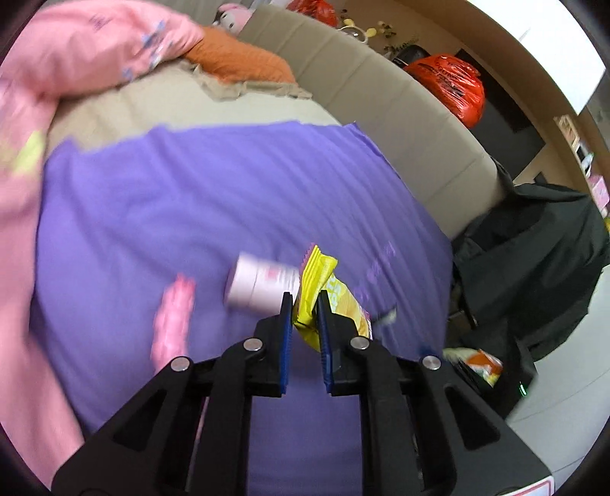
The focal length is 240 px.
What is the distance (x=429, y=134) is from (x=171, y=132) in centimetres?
78.0

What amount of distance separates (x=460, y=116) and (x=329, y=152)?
1.914 feet

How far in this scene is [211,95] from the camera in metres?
0.445

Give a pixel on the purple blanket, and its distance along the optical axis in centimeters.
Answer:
[191,214], 25.3 centimeters

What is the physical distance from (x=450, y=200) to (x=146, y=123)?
0.901 m

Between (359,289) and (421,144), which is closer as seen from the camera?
(359,289)

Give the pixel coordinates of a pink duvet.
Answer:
(76,65)

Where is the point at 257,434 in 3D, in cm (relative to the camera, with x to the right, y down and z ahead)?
(-4.1, 17.4, 15.7)

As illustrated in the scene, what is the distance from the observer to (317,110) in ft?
2.439

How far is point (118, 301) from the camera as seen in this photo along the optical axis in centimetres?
15.7

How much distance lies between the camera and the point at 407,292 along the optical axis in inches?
15.57

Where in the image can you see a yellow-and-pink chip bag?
(343, 304)

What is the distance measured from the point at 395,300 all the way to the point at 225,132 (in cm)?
42.6

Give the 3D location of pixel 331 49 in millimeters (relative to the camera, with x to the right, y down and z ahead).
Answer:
(122, -796, 707)

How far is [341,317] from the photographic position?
0.312 feet

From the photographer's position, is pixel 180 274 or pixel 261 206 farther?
pixel 261 206

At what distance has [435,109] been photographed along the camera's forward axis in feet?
2.043

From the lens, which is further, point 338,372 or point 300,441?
point 300,441

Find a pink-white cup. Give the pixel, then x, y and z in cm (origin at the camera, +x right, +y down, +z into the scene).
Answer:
(263, 286), at (-3.6, 4.1, 21.7)

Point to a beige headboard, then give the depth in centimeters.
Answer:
(381, 99), 70.7 centimeters

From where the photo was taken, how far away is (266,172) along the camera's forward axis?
372 millimetres

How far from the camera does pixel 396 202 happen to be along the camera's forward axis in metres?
0.596
